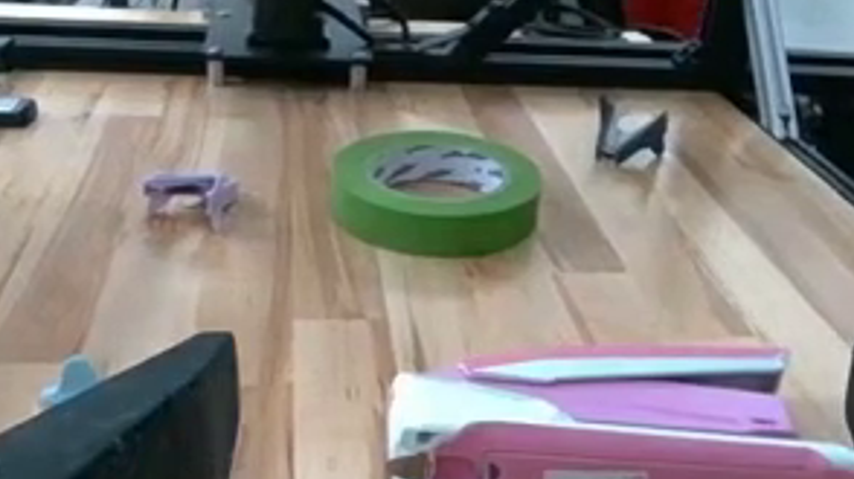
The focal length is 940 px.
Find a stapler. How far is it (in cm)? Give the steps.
Pixel: (596, 428)
Opposite edges: (387, 422), (791, 434)
Apparent span = √((791 − 387)² + (434 − 422)²) = 404 px
Actual span ≈ 15.2 cm
Distance = focal length × actual span / apparent span = 940 × 15.2 / 404 = 35.4 cm
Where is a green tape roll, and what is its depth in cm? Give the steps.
Pixel: (474, 224)
Opposite edges: (332, 194), (538, 194)
Apparent span = 538 − 332 = 206 px
Actual span ≈ 11.6 cm
Distance = focal length × actual span / apparent span = 940 × 11.6 / 206 = 52.9 cm
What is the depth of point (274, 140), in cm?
62.9
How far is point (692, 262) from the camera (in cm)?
52.8
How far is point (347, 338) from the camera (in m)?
0.43
